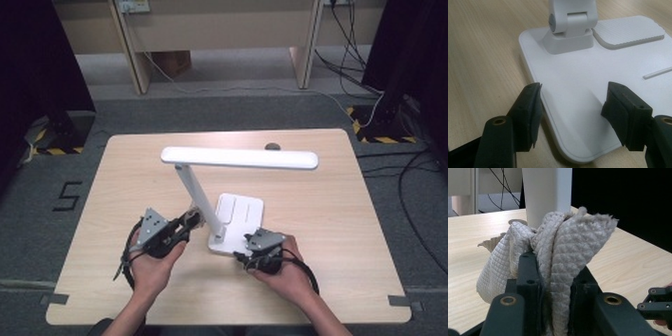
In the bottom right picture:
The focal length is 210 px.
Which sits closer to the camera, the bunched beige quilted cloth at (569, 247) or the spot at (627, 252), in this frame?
the bunched beige quilted cloth at (569, 247)
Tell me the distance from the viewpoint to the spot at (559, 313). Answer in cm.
8 centimeters
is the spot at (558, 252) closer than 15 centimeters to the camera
yep
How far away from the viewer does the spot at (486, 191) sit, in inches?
66 inches
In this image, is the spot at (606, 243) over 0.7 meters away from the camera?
nope
